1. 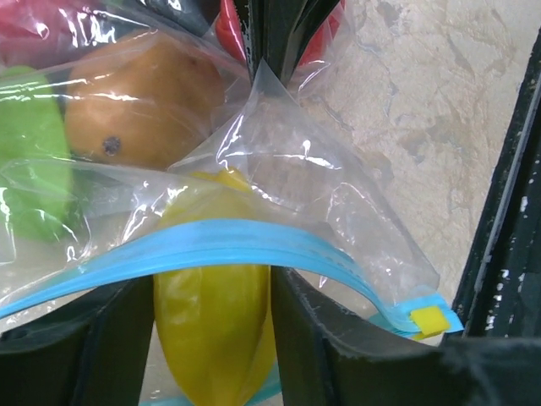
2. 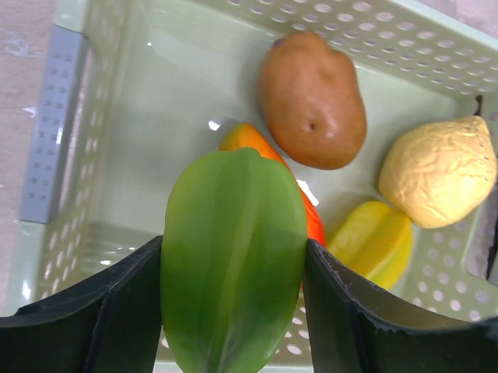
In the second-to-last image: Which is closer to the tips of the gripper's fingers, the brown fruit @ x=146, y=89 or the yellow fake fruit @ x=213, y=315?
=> yellow fake fruit
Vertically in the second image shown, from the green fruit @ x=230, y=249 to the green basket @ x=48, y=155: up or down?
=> up
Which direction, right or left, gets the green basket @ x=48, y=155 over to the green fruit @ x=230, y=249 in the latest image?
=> right
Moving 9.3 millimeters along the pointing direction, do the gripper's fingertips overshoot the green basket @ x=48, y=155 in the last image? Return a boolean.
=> false
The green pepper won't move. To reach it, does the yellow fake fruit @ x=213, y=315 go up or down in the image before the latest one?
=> up
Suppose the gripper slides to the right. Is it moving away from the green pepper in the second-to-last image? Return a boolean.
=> true
